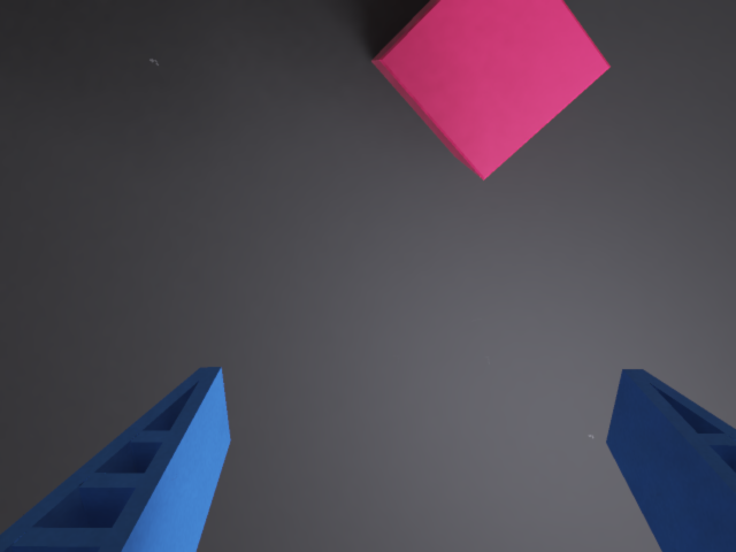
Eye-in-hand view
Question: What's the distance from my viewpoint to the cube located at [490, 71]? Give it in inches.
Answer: ~5 in

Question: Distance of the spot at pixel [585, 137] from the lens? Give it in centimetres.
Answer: ~17 cm

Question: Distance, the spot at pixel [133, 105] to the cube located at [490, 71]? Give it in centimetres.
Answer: ~11 cm

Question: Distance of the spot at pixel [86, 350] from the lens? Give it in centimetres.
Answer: ~19 cm

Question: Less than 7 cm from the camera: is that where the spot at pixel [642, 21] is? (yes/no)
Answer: no

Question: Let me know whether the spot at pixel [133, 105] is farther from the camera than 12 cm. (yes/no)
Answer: yes

